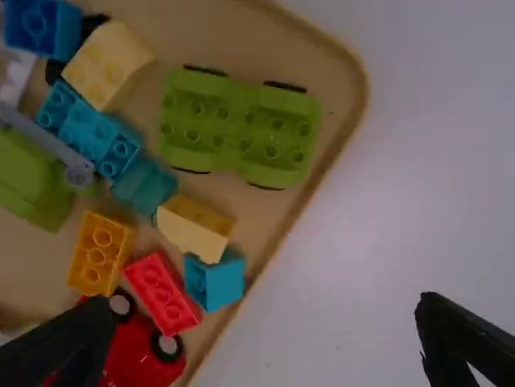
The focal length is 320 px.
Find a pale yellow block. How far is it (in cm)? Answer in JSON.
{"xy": [107, 64], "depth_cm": 18.3}
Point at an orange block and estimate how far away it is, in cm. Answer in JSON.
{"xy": [100, 254], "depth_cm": 21.7}
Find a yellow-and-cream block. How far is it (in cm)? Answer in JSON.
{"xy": [196, 226], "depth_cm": 19.3}
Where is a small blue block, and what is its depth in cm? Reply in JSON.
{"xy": [215, 280], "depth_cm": 20.7}
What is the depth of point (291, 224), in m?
0.220
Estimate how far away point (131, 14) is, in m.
0.192
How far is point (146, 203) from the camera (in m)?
0.199
